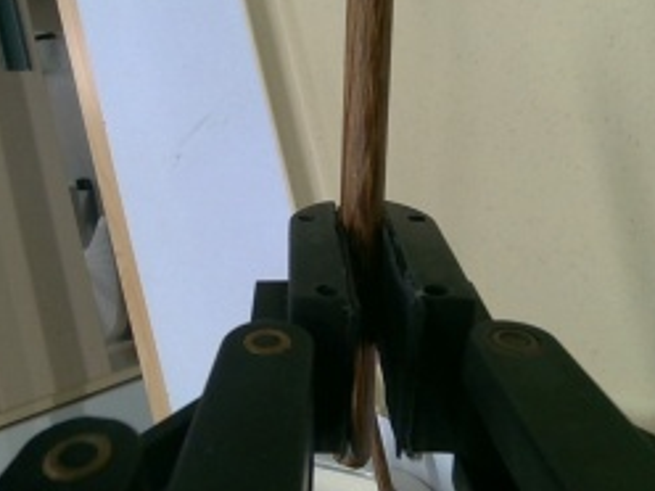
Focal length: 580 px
Of the spot at pixel x=299, y=413 and the spot at pixel x=582, y=96, the one with the larger depth is the spot at pixel x=582, y=96.
Given the spot at pixel x=431, y=9 and the spot at pixel x=521, y=352, the farther one from the lens is the spot at pixel x=431, y=9.
From the look of it, the spot at pixel x=22, y=75 is 1.35m from the camera.
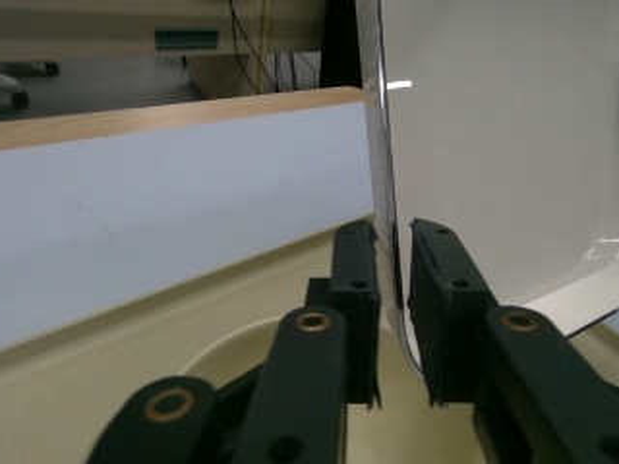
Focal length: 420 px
Of the spot at pixel x=248, y=211 and the spot at pixel x=236, y=95, the one with the larger depth is the spot at pixel x=236, y=95.
Given the spot at pixel x=117, y=51 and the spot at pixel x=501, y=120, the farther one from the lens is the spot at pixel x=117, y=51.
From the look of it, the spot at pixel x=113, y=194 is 0.33m from the camera.
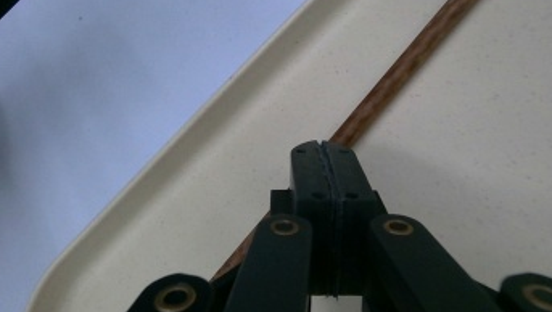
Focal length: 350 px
Of the spot at pixel x=248, y=118 and the spot at pixel x=440, y=192, the one with the larger depth is the spot at pixel x=248, y=118.
Given the spot at pixel x=230, y=195 and the spot at pixel x=475, y=225, the farther one from the lens is the spot at pixel x=230, y=195.
From the look of it, the spot at pixel x=351, y=187 is 0.08m from the camera.
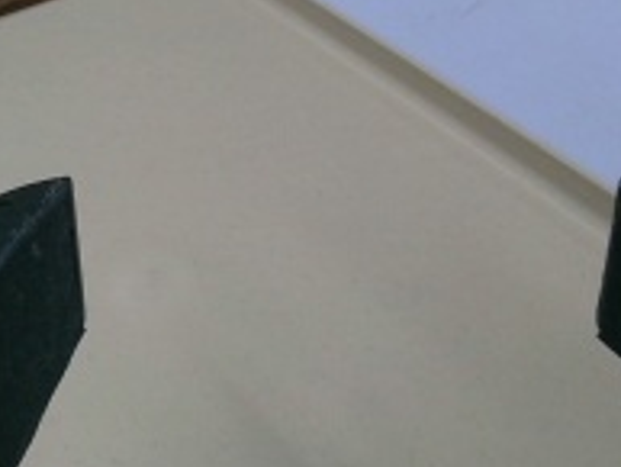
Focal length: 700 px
Of the spot at pixel x=172, y=8 and the spot at pixel x=101, y=239, the one with the larger depth is the spot at pixel x=172, y=8.
Given the spot at pixel x=384, y=433 and the spot at pixel x=577, y=101, the farther one from the lens is the spot at pixel x=577, y=101.
From the look of it, the spot at pixel x=284, y=40 is 0.29m from the camera.
